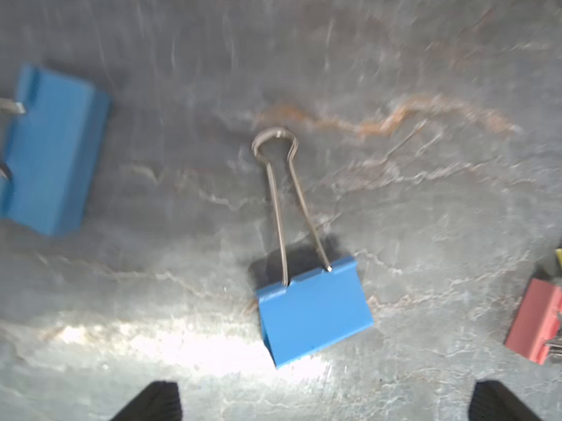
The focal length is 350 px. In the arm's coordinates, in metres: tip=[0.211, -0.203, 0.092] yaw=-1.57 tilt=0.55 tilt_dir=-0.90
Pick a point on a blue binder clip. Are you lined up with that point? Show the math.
Blue binder clip: pixel (312, 310)
Spot straight below the gripper: (244, 289)
Error right in the image ≈ 0.027 m
Error up in the image ≈ -0.008 m
Image right, in the arm's axes = (cos(yaw), sin(yaw)) = (cos(-1.57), sin(-1.57)) = (0.001, -1.000)
Image up, in the arm's axes = (-sin(yaw), cos(yaw)) = (1.000, 0.001)
Move = error right × image right + error up × image up = 0.027 × (0.001, -1.000) + (-0.008) × (1.000, 0.001) = (-0.008, -0.027) m
New position = tip + move = (0.211, -0.203) + (-0.008, -0.027) = (0.203, -0.230) m
Length of the move = √((-0.008)² + (-0.027)²) = 0.028 m
Lined up (within 0.02 m)? 0.028 ≥ 0.02, so no
